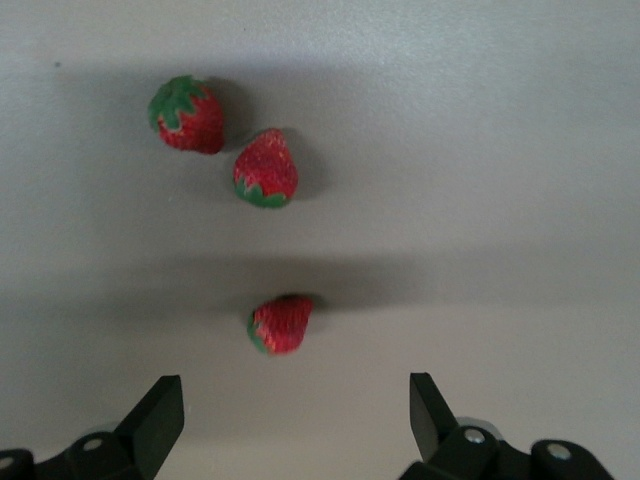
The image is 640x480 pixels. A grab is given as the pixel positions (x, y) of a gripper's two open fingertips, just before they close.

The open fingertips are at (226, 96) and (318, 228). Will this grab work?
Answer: No

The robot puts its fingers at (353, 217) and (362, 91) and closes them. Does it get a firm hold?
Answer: No

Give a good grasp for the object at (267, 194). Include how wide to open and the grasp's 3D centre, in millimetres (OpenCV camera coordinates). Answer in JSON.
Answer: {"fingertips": [[250, 229], [298, 93]], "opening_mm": 72, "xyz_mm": [-24, -37, 190]}

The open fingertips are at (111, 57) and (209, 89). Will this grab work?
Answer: No

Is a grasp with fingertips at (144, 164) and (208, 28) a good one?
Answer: Yes

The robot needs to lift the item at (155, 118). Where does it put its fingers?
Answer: [[147, 100], [241, 130]]

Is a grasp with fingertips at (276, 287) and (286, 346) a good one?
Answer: Yes

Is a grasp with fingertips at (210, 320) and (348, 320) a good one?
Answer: Yes

